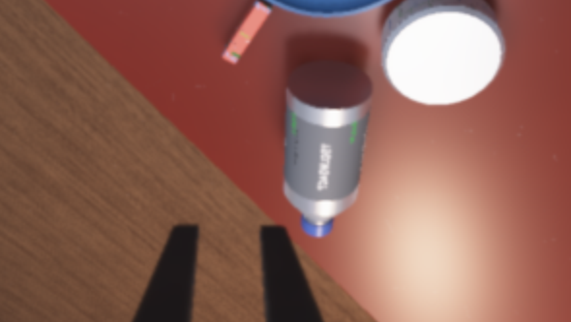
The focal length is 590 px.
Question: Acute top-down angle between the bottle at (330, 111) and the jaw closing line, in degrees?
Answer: 88

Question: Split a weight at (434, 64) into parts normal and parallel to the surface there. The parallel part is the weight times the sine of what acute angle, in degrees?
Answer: 0

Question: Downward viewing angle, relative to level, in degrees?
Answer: 47

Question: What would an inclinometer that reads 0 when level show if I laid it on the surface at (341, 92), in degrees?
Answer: 90

